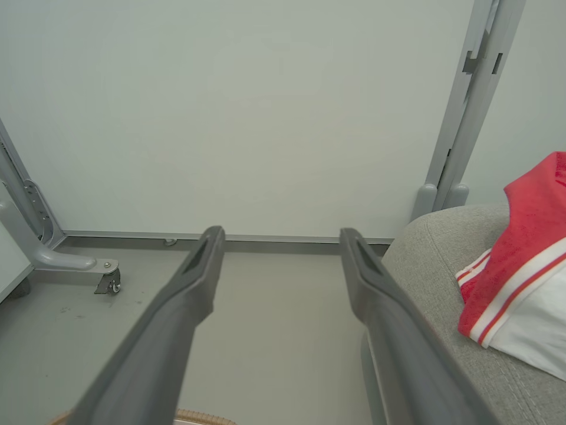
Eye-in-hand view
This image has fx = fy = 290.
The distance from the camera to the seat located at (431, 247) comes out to 351 mm.
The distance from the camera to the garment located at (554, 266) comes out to 209 mm.
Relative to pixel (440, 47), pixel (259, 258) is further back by 283 mm.
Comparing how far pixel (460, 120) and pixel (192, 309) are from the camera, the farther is pixel (460, 120).
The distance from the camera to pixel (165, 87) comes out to 554 mm.
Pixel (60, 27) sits 496 mm from the camera.
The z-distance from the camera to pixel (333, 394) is 506 mm.
